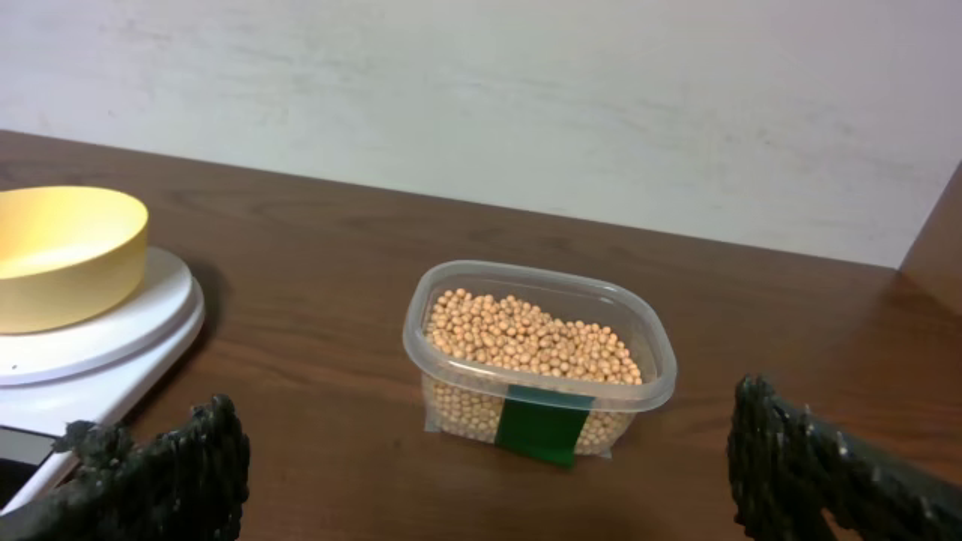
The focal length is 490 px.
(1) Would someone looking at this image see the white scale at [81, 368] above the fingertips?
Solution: yes
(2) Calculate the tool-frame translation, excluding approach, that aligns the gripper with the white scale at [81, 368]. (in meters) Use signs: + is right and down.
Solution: [-0.220, 0.091]
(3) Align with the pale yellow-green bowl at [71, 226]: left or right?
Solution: left
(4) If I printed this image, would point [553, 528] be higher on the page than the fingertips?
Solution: no
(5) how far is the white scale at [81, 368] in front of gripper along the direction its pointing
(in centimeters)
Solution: 14.7
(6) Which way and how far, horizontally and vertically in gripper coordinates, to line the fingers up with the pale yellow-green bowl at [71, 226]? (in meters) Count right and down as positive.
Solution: [-0.279, 0.040]
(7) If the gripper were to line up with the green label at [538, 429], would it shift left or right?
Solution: right
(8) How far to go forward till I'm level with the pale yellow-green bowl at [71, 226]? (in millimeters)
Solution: 238
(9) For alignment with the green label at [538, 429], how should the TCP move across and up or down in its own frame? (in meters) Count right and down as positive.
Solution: [0.035, 0.127]
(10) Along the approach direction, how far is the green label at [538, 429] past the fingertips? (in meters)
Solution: 0.143
